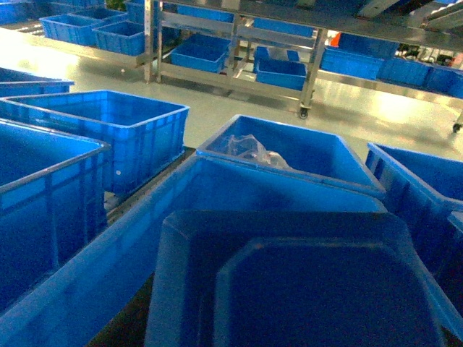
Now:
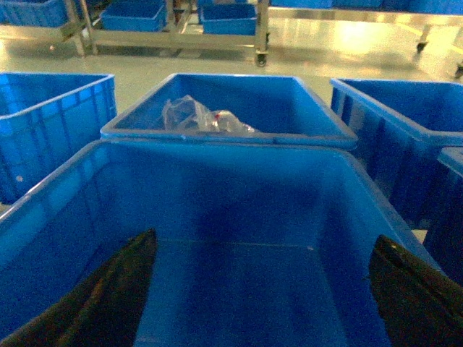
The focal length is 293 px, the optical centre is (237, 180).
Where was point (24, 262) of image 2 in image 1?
[158, 222]
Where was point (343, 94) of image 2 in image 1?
[378, 157]
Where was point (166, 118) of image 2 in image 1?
[229, 148]
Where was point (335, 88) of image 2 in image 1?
[371, 151]
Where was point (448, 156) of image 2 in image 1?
[455, 218]
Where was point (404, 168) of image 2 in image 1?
[420, 223]
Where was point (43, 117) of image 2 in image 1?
[144, 131]
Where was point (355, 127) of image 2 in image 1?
[384, 185]
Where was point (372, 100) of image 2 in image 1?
[401, 166]
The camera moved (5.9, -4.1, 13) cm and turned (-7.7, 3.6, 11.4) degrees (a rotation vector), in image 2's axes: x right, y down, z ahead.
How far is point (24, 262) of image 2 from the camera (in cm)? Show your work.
Same point in image 1: (158, 222)
Lens distortion: small
Without the rotation = (158, 222) rotated by (7.7, -3.6, -11.4) degrees = (145, 200)
Parallax in x = 145 - 24 = 121 px
Pixels from centre = 145 - 237 = -92 px
Depth = (focal length × move right - pixels from centre × move ahead) / parallax = (293 × 5.9 - (-92) × 13) / 121 = (1728.7 - (-1196)) / 121 = 2924.7 / 121 = 24.2 cm
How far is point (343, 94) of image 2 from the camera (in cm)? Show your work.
Same point in image 1: (378, 157)
Lens distortion: small
Without the rotation = (378, 157) rotated by (7.7, -3.6, -11.4) degrees = (348, 92)
Parallax in x = 348 - 343 = 5 px, too small to triangulate
Depth ≈ 69.9 cm
